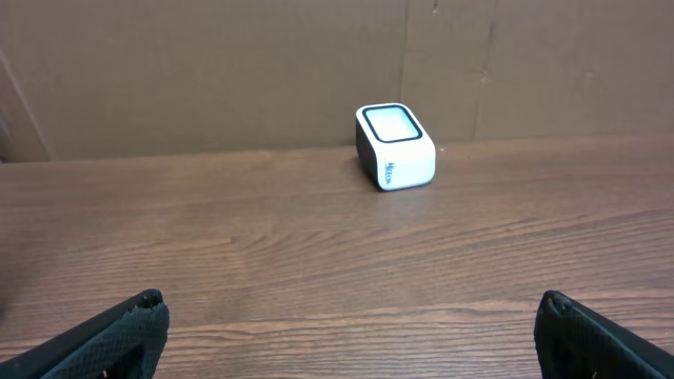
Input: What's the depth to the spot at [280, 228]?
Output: 41.2 centimeters
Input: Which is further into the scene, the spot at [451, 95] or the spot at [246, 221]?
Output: the spot at [451, 95]
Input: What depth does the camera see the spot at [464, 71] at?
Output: 58.4 centimeters
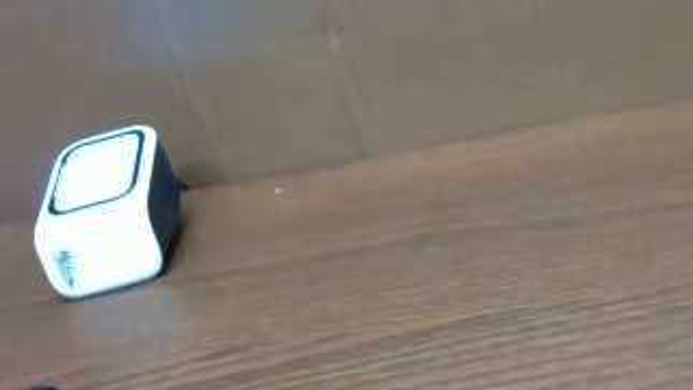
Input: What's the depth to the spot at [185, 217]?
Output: 66.7 centimeters
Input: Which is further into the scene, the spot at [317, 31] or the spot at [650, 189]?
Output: the spot at [317, 31]
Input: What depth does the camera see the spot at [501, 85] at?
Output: 60.3 centimeters
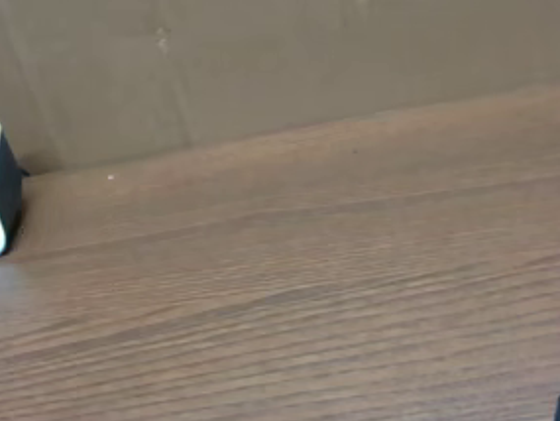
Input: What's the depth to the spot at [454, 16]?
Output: 57.2 centimeters
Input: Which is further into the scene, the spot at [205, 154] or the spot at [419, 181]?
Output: the spot at [205, 154]
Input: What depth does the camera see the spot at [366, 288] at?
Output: 40.4 centimeters
